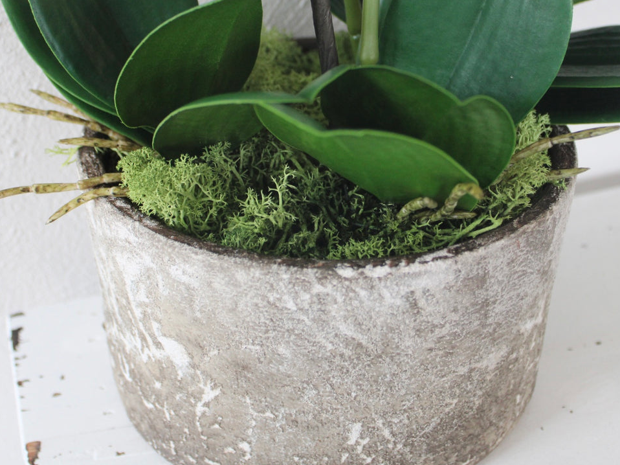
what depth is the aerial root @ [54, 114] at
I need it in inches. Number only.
20.0
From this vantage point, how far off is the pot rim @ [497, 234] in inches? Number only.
17.6
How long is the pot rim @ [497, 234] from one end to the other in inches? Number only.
7.2
